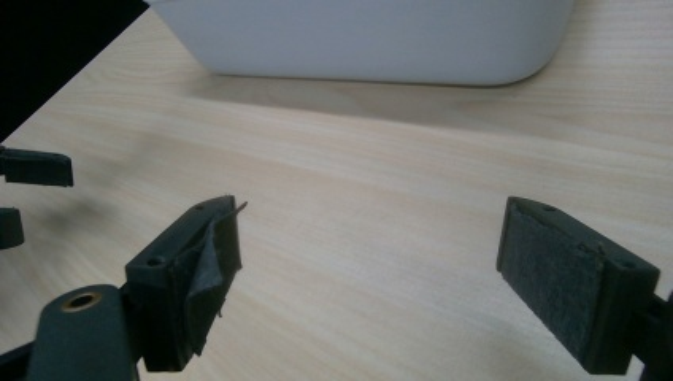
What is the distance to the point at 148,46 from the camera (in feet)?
1.393

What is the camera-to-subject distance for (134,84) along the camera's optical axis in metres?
0.377

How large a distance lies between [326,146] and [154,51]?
31.1 centimetres

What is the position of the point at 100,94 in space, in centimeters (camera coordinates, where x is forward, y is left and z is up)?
(39.5, 27.1, 11.0)

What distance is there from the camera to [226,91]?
0.303 metres

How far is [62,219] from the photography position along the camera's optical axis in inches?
11.10

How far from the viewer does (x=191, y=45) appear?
29.2 centimetres

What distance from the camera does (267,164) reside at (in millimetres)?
233

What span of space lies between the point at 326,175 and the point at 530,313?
0.413 feet

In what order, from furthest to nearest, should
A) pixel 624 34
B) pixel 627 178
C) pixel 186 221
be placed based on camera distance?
1. pixel 624 34
2. pixel 627 178
3. pixel 186 221

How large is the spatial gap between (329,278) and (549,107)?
147 millimetres

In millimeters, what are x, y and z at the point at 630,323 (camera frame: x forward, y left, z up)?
(64, -55, -25)

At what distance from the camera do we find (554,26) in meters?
0.172

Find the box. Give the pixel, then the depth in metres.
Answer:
(365,40), 0.208 metres

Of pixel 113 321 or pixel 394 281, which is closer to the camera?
pixel 113 321

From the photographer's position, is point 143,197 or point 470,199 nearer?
point 470,199

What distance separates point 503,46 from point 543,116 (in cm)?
4.2

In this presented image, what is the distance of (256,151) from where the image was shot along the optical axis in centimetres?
24.4
